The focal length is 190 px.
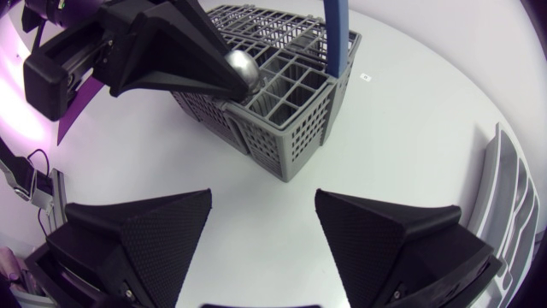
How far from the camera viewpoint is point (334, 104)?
0.176 metres

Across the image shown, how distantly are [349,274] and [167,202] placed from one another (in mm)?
82

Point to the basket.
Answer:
(282,115)

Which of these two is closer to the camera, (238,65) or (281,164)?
(238,65)

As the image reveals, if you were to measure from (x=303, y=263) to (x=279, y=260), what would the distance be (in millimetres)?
26

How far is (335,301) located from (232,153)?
0.225m

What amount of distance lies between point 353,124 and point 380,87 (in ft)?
0.326

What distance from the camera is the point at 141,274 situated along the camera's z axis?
1.65 inches

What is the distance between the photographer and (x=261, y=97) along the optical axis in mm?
138

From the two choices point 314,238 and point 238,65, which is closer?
point 238,65

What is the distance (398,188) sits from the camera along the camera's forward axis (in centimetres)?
19.7

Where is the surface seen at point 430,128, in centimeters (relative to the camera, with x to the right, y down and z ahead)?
(26.0, -2.4, 22.5)

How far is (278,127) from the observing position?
0.122m

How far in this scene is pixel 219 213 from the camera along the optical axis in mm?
218

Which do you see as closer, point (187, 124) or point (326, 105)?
point (326, 105)

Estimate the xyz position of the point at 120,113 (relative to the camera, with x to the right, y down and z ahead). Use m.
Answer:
(-0.325, -0.069, 0.341)

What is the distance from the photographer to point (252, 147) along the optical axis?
0.194 metres

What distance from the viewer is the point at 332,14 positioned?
95 mm
